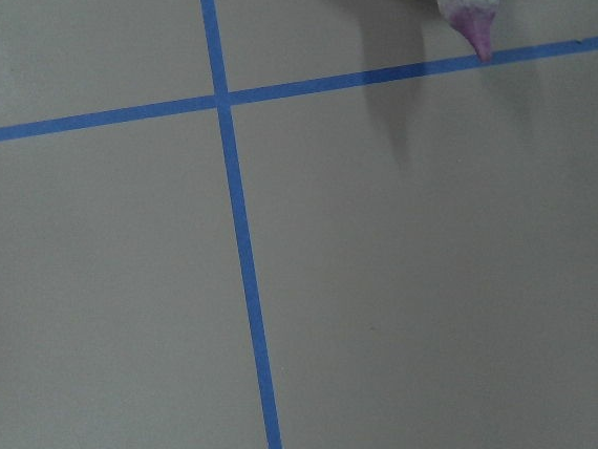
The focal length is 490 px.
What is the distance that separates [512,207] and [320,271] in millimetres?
148

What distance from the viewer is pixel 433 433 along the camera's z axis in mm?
358

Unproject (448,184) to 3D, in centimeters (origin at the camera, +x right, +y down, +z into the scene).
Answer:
(10.9, -3.0, 35.9)

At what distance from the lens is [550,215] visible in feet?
1.182

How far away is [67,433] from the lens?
0.353 metres

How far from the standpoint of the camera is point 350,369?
1.171ft

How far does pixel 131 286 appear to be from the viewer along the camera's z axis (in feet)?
1.161

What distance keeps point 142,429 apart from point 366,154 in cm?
26.0

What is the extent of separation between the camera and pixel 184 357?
35.5cm

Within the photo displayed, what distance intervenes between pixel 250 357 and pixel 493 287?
185mm

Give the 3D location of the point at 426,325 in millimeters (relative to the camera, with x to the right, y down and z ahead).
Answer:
(93, 74, 358)

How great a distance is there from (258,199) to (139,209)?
0.088 m

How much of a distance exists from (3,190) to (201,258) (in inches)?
6.06

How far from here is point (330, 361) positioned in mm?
357

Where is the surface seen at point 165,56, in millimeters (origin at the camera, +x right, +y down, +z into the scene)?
(-98, -123, 354)

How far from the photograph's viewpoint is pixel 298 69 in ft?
1.170

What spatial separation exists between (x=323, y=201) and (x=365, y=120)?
6.7cm

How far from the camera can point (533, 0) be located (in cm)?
36.1
